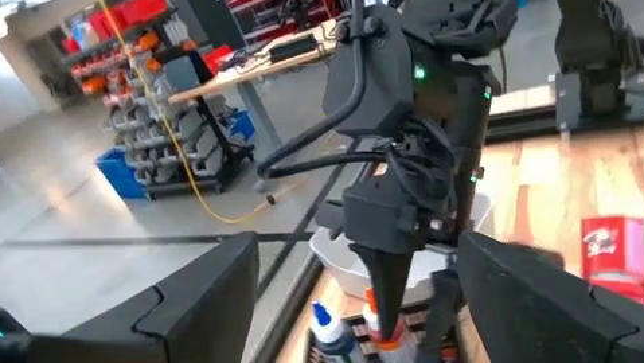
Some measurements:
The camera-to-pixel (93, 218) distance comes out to 377 centimeters.
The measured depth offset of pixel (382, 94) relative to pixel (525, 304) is 17 centimeters.
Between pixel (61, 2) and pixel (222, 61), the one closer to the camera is pixel (222, 61).
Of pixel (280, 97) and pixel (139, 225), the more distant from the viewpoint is pixel (280, 97).
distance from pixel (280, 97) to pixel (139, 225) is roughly 189 centimeters
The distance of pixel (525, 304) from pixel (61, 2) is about 623 centimeters.
